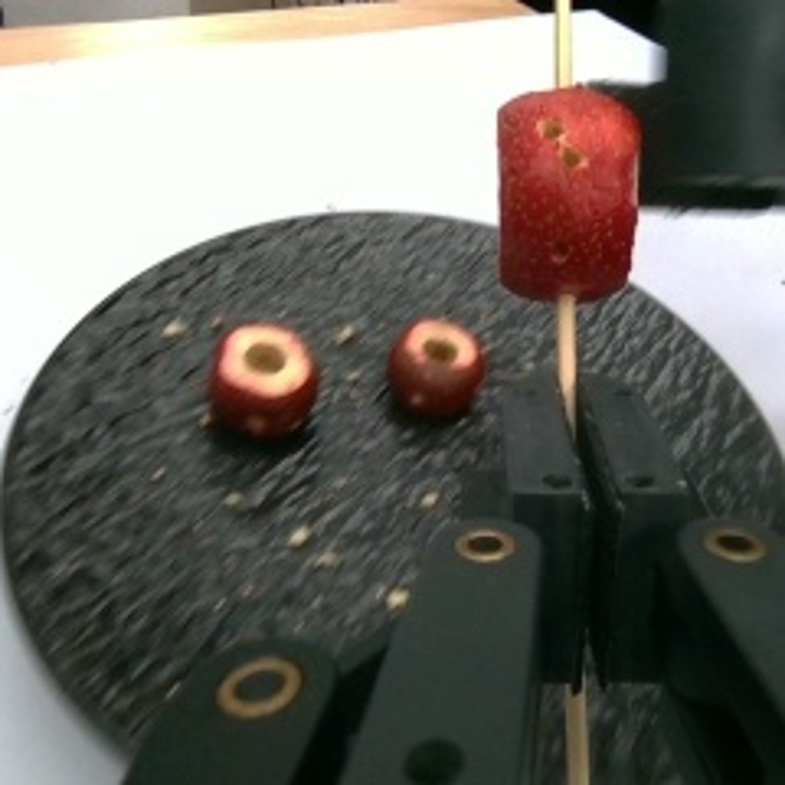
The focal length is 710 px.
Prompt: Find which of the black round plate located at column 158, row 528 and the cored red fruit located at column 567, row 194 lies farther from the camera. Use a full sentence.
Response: Seen from the camera, of the black round plate located at column 158, row 528 and the cored red fruit located at column 567, row 194 the further one is the black round plate.

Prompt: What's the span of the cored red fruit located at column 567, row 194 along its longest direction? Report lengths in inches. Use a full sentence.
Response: From one end to the other, the cored red fruit located at column 567, row 194 is roughly 1.0in.

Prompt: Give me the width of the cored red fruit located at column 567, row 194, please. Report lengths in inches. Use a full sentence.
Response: Measured across, the cored red fruit located at column 567, row 194 comes to 0.7in.

